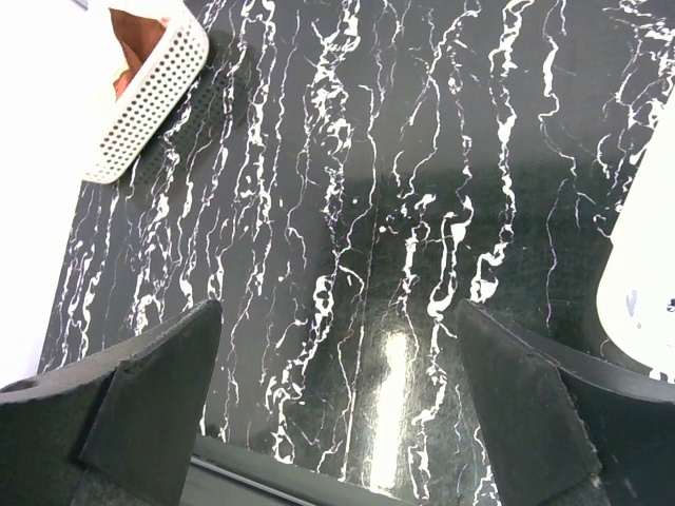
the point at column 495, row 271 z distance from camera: 377mm
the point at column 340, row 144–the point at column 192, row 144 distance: 257mm
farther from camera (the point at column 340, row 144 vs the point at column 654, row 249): The point at column 340, row 144
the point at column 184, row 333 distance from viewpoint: 116mm
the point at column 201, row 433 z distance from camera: 498mm
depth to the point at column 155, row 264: 599mm
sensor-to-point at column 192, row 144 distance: 614mm
